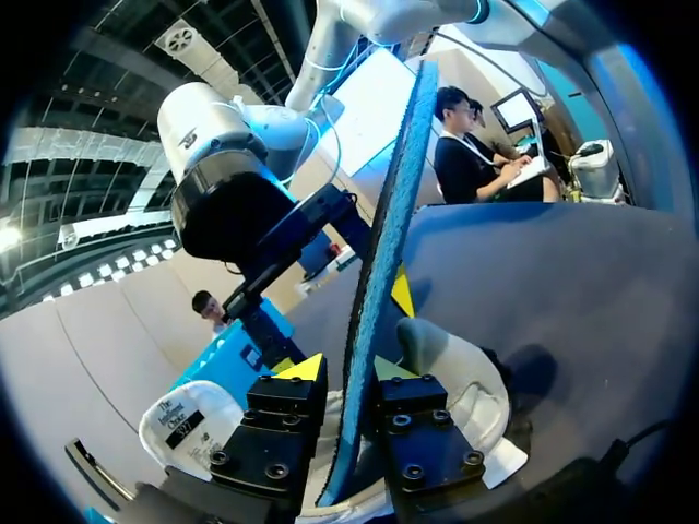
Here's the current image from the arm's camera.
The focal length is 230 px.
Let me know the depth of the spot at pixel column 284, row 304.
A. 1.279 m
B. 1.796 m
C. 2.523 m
C
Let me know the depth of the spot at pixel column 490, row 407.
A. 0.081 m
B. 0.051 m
A
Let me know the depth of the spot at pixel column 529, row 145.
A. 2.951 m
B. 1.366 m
B
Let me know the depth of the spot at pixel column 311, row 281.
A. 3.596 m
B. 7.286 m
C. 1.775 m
C
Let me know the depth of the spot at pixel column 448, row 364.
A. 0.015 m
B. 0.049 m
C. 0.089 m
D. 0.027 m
C
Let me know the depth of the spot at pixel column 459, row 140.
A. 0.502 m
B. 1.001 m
B
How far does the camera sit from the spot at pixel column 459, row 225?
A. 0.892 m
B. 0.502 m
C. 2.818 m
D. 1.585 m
B
